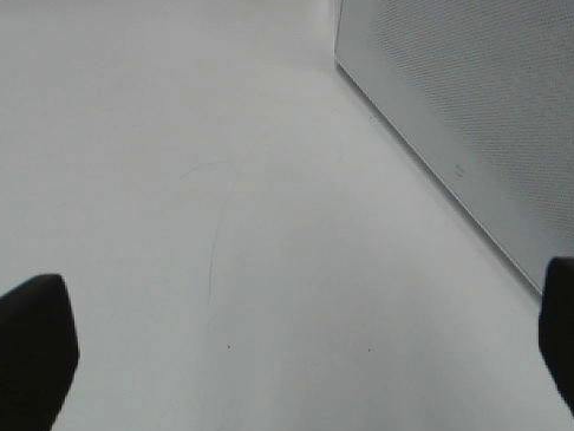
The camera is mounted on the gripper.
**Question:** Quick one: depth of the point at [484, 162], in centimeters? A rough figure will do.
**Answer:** 41 cm

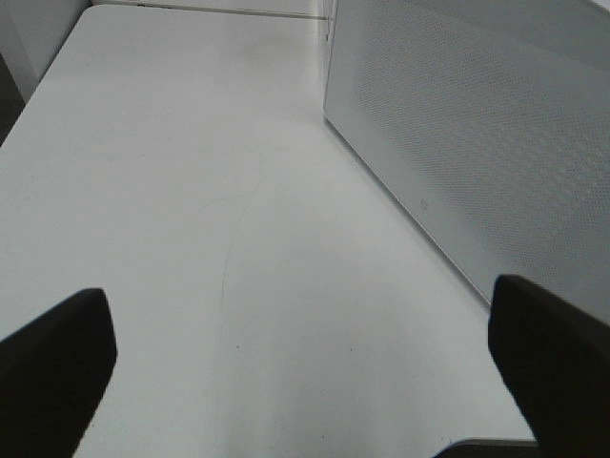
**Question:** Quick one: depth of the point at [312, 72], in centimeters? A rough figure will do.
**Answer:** 63 cm

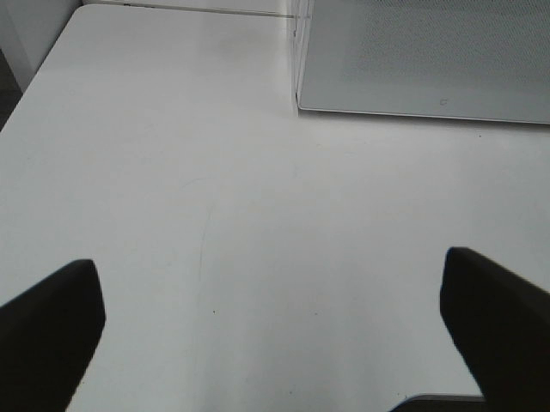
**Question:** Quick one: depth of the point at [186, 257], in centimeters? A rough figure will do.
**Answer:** 41 cm

